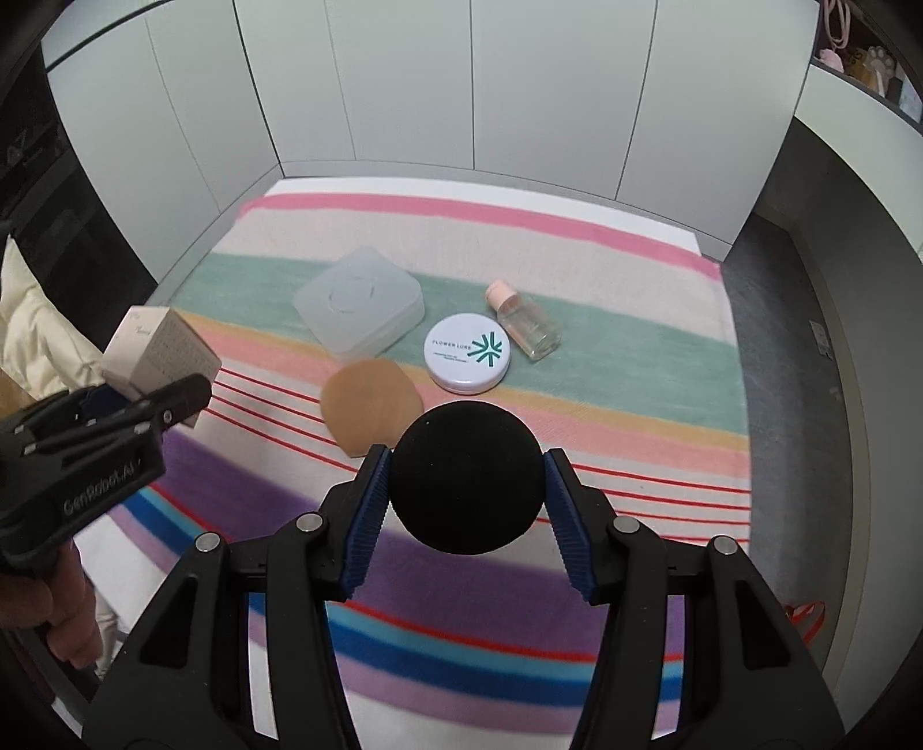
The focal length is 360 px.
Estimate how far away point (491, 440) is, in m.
0.112
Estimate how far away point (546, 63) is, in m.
0.665
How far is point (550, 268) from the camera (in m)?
0.288
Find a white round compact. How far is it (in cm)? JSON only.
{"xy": [466, 350], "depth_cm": 23.0}
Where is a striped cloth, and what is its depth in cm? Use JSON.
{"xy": [456, 652], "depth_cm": 14.9}
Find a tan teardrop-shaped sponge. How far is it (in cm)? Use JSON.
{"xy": [370, 402], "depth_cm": 21.7}
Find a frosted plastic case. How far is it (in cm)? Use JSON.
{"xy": [363, 303], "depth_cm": 24.1}
